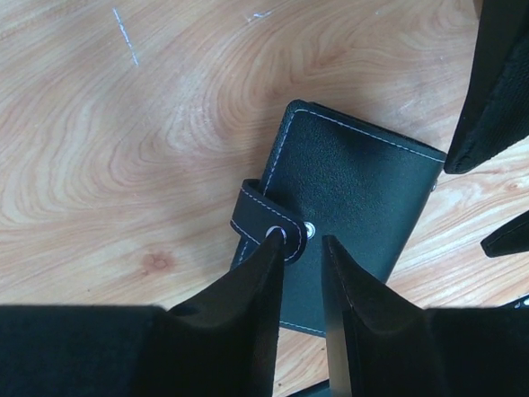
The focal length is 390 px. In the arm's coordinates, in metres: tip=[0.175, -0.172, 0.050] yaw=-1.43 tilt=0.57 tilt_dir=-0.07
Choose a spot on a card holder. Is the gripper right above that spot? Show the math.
Card holder: pixel (346, 184)
Spot straight below the gripper: (301, 234)
Error right in the picture ≈ 0.022 m
Error up in the picture ≈ 0.014 m
Picture right, in the arm's axes = (cos(yaw), sin(yaw)) = (cos(-1.43), sin(-1.43)) = (0.140, -0.990)
Picture up, in the arm's axes = (-sin(yaw), cos(yaw)) = (0.990, 0.140)
Move = error right · picture right + error up · picture up = 0.022 · (0.140, -0.990) + 0.014 · (0.990, 0.140) = (0.017, -0.020) m
Goal = tip + move = (0.175, -0.172) + (0.017, -0.020) = (0.192, -0.192) m
Length of the move = √(0.017² + (-0.020)²) = 0.026 m
Lined up (within 0.02 m)? 0.026 ≥ 0.02, so no
